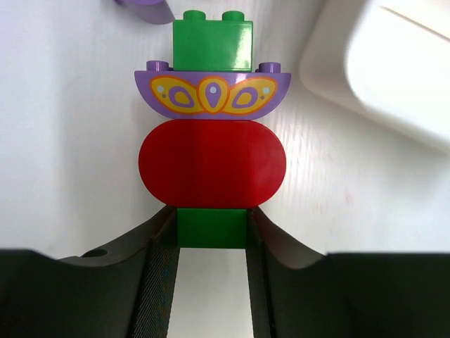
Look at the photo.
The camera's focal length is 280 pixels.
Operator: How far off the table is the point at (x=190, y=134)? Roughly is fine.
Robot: Its height is 6 cm.
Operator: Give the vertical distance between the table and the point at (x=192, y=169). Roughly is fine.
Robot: Its height is 6 cm.
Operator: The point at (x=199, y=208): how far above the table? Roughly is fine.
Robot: It's 6 cm up.
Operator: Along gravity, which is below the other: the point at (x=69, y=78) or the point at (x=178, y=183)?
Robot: The point at (x=69, y=78) is lower.
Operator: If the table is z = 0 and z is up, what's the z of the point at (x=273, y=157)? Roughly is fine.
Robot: It's 6 cm up.
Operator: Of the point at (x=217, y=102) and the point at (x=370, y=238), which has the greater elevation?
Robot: The point at (x=217, y=102) is higher.
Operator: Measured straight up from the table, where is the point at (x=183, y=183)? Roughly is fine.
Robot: It's 6 cm up.
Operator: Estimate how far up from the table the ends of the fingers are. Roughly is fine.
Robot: The tips are 3 cm up.
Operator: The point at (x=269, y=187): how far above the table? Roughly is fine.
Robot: It's 6 cm up.
